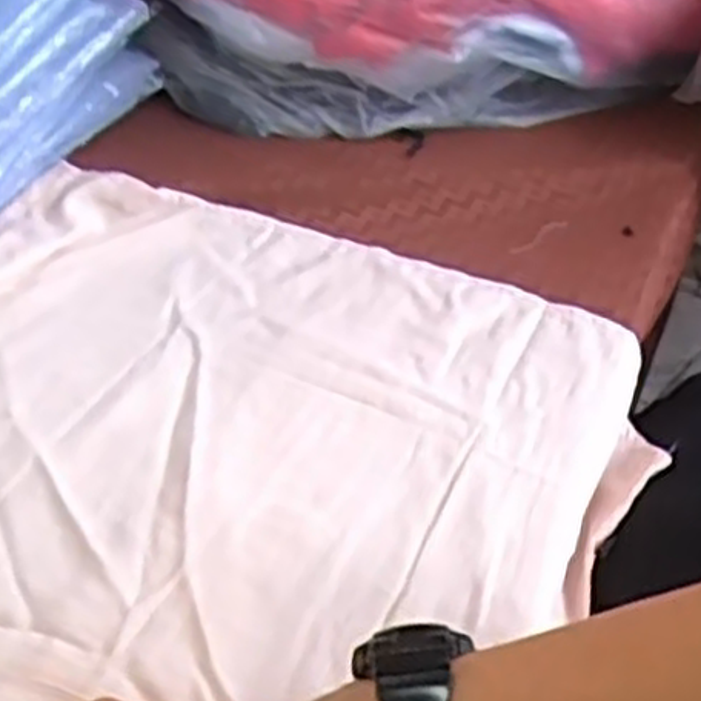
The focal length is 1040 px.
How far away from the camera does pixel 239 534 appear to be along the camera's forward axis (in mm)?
549

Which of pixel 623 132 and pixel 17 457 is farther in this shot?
pixel 623 132

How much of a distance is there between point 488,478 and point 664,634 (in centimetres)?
20.0

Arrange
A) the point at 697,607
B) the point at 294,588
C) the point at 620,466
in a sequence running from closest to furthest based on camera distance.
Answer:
the point at 697,607
the point at 294,588
the point at 620,466

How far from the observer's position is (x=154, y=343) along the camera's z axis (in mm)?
649

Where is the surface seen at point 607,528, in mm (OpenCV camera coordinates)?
(157, 108, 633)

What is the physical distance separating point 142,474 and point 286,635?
0.412 ft

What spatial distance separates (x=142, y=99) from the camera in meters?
0.80

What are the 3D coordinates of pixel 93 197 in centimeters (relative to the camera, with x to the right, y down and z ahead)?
(-17.5, -10.5, 72.6)

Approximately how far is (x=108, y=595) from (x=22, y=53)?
0.33 meters

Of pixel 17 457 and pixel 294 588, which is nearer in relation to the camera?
pixel 294 588

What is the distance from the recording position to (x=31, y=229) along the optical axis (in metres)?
0.70

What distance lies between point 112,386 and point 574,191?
0.37 meters

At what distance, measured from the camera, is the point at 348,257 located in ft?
2.33

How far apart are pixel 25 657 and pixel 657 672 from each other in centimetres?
28.4

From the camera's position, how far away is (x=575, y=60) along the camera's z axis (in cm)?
77.0

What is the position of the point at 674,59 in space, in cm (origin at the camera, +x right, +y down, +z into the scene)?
(26.7, -24.1, 82.3)

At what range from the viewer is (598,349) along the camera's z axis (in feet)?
2.15

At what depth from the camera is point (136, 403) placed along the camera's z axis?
2.007 ft

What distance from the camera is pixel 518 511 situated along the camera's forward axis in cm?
56.6

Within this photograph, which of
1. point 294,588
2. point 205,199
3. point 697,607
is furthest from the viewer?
point 205,199

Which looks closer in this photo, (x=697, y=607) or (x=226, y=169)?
(x=697, y=607)

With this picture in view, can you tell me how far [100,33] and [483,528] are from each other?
42.1cm
